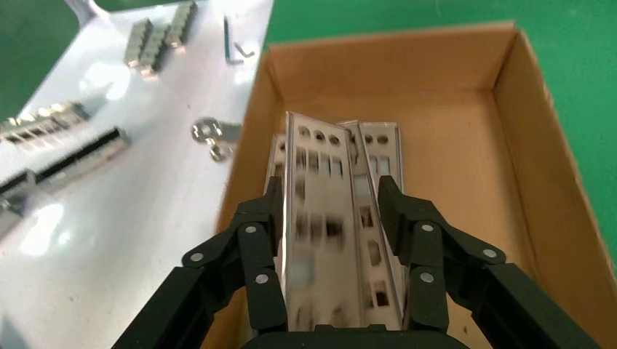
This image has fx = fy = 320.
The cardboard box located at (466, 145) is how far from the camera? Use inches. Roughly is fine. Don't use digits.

Nine inches

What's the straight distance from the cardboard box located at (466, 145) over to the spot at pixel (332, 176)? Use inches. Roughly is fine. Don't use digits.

Four inches

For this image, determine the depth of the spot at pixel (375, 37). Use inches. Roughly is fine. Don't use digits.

Nine inches

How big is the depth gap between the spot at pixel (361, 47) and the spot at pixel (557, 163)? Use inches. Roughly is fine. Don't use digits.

Three inches

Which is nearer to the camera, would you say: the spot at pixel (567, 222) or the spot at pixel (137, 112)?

The spot at pixel (567, 222)

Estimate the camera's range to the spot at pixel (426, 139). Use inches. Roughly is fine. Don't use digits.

Nine inches

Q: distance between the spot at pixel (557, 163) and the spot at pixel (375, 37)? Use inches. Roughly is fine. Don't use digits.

Six inches

